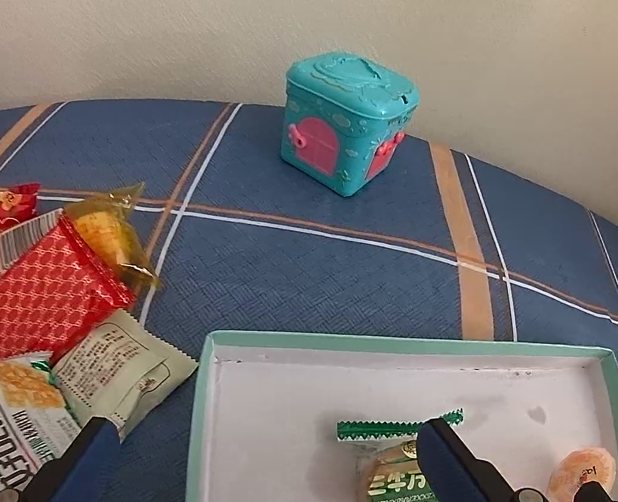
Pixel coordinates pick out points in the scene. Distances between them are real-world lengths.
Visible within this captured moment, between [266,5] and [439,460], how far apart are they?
37.1 cm

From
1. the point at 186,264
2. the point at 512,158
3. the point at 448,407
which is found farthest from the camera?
the point at 512,158

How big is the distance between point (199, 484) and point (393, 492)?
0.084m

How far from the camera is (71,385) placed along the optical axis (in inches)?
5.48

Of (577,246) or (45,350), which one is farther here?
(577,246)

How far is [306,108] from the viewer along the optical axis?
0.777 ft

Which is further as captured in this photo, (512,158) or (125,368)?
(512,158)

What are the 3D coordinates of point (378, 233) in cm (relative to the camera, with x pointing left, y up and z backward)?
(-4.8, 1.3, -25.1)

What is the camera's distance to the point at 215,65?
1.126ft

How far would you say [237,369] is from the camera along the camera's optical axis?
0.175 meters

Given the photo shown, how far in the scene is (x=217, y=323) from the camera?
188 millimetres

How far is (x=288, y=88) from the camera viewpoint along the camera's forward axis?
0.237 m

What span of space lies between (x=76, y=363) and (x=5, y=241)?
81 mm

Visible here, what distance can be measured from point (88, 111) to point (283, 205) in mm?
241

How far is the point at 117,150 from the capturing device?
0.269 meters

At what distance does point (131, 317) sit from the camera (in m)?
0.182

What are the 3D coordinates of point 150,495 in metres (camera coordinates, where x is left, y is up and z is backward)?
(0.072, -0.111, -0.130)

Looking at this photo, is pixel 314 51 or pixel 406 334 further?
pixel 314 51

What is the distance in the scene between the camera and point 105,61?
328 millimetres

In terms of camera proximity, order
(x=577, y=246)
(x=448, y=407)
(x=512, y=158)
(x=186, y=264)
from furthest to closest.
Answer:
(x=512, y=158) → (x=577, y=246) → (x=186, y=264) → (x=448, y=407)

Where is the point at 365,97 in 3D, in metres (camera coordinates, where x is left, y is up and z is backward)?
(-0.037, 0.097, -0.215)

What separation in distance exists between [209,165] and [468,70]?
0.898 feet

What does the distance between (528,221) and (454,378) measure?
199 millimetres
